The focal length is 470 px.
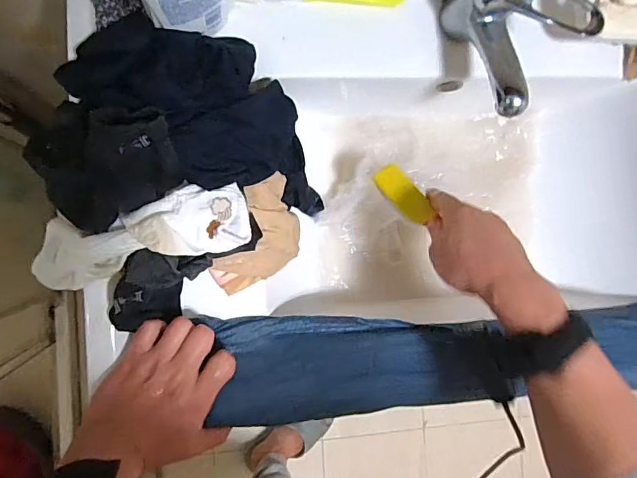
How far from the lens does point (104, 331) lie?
44.3 cm

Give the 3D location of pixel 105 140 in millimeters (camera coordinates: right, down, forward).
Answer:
(-179, -83, 378)

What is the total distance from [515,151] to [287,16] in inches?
14.89

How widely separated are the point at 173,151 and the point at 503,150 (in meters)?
0.483

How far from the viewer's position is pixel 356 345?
51.0 cm

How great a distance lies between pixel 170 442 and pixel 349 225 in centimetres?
32.1

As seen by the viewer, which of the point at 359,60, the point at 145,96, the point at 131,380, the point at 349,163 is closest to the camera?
the point at 145,96

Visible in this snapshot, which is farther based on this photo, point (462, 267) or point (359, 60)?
point (359, 60)

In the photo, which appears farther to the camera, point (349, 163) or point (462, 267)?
point (349, 163)

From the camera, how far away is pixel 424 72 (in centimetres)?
58.8

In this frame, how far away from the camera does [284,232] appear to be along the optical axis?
1.648 ft

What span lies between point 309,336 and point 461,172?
0.345 metres

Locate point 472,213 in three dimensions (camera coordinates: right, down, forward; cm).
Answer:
(15.0, -2.5, 46.9)

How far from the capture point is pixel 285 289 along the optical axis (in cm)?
58.1

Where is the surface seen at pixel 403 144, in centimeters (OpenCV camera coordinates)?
(11.5, -13.1, 64.6)

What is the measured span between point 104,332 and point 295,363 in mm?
193

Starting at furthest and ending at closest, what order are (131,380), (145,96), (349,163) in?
(349,163) → (131,380) → (145,96)

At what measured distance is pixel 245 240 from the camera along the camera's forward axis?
17.05 inches

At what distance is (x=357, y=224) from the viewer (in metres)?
0.606

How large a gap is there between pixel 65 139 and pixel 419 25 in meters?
0.406

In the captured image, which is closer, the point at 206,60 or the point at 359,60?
the point at 206,60

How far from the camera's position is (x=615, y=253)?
622mm

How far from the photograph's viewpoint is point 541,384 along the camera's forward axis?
39.2 centimetres
